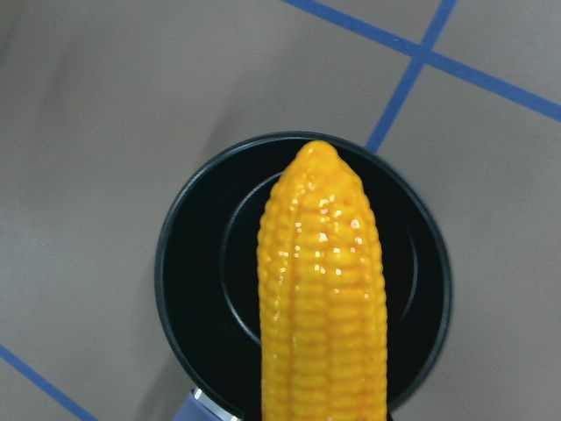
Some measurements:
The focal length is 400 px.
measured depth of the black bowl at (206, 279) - 31.4 cm
